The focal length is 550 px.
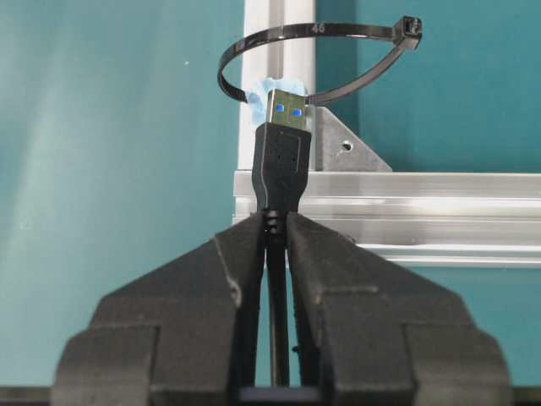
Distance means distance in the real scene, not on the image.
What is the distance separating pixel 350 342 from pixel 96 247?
0.569 feet

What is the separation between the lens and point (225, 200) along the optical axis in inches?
9.01

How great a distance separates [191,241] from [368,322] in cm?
15.5

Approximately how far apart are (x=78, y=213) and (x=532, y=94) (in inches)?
7.94

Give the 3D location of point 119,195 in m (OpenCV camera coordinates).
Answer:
(-0.062, -0.006, 0.232)

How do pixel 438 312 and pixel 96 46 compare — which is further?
pixel 96 46

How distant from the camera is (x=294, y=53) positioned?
0.717ft

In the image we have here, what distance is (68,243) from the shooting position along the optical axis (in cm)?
22.6

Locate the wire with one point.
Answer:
[277, 166]

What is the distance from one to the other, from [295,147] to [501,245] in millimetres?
85

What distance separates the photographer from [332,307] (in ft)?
0.26

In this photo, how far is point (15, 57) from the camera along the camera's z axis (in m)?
0.26

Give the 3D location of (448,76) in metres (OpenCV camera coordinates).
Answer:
(0.081, -0.059, 0.244)

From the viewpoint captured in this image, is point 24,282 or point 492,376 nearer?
point 492,376

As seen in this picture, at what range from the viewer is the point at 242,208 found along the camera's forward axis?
0.663 ft

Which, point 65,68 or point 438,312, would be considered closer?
point 438,312

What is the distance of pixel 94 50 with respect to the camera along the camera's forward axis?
0.844 ft

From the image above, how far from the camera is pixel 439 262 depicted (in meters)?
0.21
